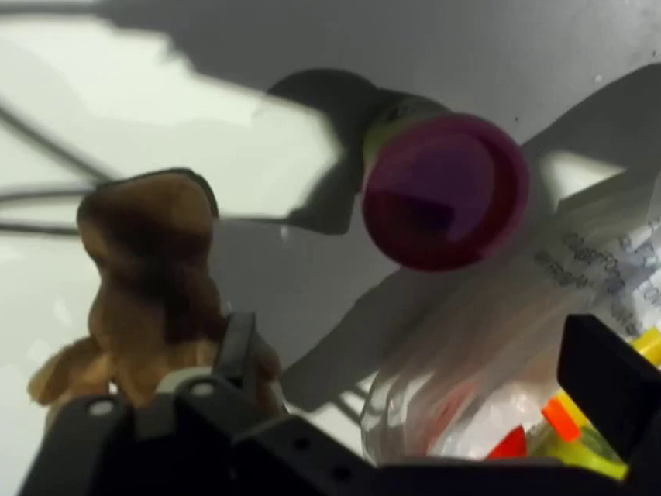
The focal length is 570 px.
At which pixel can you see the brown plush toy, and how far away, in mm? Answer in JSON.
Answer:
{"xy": [146, 252], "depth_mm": 200}

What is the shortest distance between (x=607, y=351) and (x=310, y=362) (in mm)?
162

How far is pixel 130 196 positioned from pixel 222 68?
5.7cm

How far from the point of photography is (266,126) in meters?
0.22

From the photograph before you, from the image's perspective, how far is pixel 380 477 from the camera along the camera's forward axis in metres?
0.08

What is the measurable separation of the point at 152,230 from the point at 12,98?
0.237 ft

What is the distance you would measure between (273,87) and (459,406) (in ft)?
0.47

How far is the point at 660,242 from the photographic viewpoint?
20.7 centimetres

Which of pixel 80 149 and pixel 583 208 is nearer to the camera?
pixel 80 149

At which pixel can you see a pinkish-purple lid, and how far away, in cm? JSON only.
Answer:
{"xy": [444, 193], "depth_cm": 18.3}

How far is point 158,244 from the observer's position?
0.20 metres

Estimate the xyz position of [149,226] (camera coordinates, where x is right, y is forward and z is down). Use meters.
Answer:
(-0.065, 0.202, -0.008)

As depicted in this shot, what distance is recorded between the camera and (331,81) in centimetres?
21.1

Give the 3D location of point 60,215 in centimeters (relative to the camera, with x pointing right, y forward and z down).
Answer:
(-11.2, 23.0, -1.3)

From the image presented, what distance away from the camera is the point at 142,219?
0.665ft

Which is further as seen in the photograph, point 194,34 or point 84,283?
point 84,283

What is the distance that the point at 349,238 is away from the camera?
0.24 meters

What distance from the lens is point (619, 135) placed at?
230mm

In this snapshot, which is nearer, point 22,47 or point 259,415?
point 259,415
